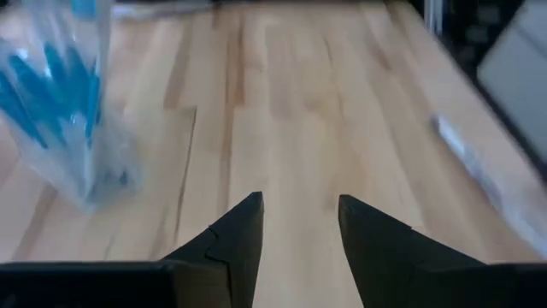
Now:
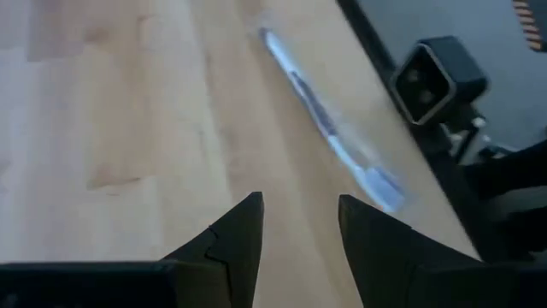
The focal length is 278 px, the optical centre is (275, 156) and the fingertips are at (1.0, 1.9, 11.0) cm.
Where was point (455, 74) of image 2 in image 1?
out of view
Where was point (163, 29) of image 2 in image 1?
[358, 107]
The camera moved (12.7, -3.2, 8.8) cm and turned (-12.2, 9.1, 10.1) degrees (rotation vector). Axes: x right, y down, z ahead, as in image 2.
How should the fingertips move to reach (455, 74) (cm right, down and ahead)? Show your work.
Match in image 1: out of view, so can't triangulate
Depth by eye: about 16.7 cm
Right of the camera: about 11.0 cm
Down from the camera: about -5.0 cm
Offset = (right, down, depth) - fingertips = (11.0, -5.0, 16.7) - (1.0, 1.9, 11.0) = (10.0, -6.9, 5.7) cm
Would the fingertips close on that exact spot? no
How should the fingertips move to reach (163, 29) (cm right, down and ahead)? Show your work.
Match in image 1: (358, 107)
Lens distortion: small
Corrected for the turn = (358, 107) rotated by (12.2, -9.1, -10.1) degrees = (300, 35)
Disparity in x = 300 - 163 = 137 px
Pixels from centre = 300 - 275 = 25 px
Depth = (focal length * move right - pixels from centre * move ahead) / disparity = (278 * 12.7 - 25 * 8.8) / 137 = (3530.6 - 220) / 137 = 3310.6 / 137 = 24.2 cm
Right of the camera: about -9.9 cm
Down from the camera: about -11.2 cm
Offset = (right, down, depth) - fingertips = (-9.9, -11.2, 24.2) - (1.0, 1.9, 11.0) = (-10.9, -13.1, 13.2) cm
Would the fingertips close on that exact spot? no
